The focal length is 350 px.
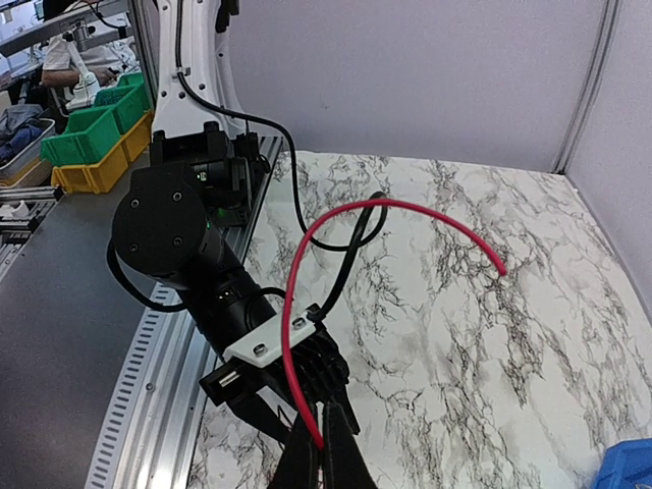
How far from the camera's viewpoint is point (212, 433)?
13.46 inches

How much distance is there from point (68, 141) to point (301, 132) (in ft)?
1.709

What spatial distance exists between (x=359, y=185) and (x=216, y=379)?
1.698 ft

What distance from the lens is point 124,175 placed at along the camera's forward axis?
71.7 centimetres

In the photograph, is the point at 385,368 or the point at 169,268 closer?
the point at 169,268

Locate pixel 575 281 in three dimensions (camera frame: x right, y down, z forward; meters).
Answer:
(0.439, 0.067, 0.486)

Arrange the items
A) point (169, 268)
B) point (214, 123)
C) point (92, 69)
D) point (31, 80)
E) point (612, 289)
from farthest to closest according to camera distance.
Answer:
point (31, 80)
point (92, 69)
point (612, 289)
point (214, 123)
point (169, 268)

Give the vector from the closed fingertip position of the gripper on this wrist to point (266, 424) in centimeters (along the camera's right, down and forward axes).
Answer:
(-3.5, 6.9, 11.8)

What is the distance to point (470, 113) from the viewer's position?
719mm

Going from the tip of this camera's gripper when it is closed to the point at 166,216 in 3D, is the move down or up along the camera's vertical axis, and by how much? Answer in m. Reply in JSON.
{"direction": "up", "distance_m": 0.066}

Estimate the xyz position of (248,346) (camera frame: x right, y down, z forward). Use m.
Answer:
(-0.038, 0.058, 0.186)

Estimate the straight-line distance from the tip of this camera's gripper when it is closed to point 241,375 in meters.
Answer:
0.133

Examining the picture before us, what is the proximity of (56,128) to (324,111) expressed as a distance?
1239mm

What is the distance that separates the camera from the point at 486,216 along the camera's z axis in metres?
0.603

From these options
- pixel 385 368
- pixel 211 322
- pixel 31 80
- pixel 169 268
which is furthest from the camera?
pixel 31 80

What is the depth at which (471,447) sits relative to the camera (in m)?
0.323

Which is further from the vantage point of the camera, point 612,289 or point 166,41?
point 612,289

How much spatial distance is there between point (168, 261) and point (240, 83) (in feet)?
2.179

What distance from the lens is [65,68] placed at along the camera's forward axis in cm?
104.0

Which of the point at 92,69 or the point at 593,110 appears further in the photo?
the point at 92,69

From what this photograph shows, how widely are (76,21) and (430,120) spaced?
0.915 m

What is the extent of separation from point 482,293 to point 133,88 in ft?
2.791

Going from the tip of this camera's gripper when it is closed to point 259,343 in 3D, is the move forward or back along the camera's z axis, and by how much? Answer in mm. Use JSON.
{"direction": "forward", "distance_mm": 89}

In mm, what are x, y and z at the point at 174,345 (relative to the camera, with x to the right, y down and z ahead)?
(-187, 136, 424)

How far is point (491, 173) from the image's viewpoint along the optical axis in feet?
2.325

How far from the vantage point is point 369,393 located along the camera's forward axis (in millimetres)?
380

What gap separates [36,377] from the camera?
36.9 cm
